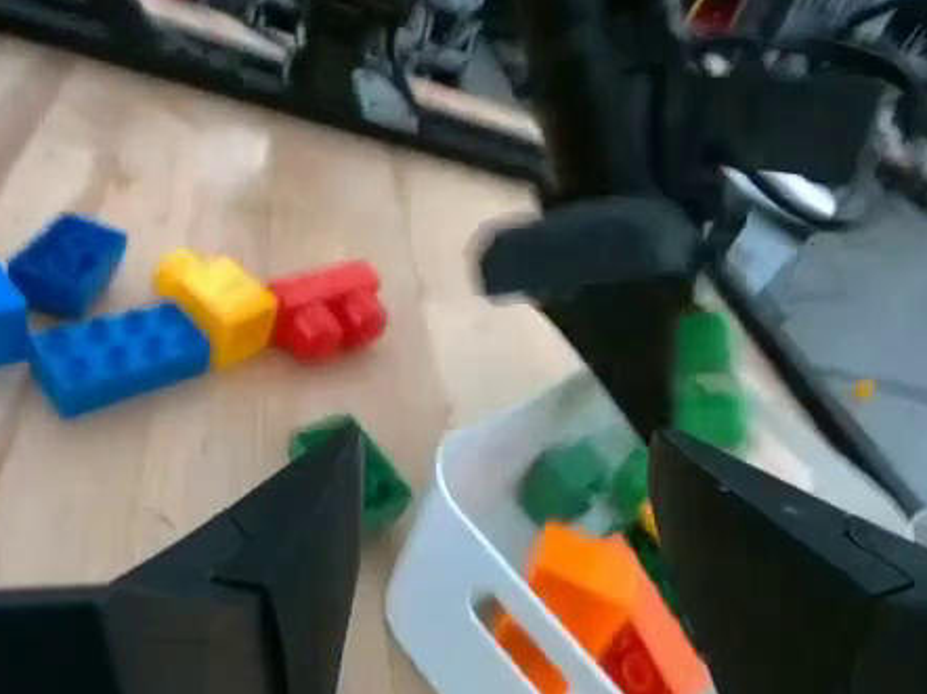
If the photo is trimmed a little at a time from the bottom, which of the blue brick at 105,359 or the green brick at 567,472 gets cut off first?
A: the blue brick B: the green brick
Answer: B
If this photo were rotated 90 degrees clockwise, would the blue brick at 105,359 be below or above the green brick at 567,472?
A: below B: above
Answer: B
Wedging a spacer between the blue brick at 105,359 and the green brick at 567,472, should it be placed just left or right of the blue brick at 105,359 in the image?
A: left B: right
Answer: B
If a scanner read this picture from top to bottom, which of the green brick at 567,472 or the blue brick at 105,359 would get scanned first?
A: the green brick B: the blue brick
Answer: B
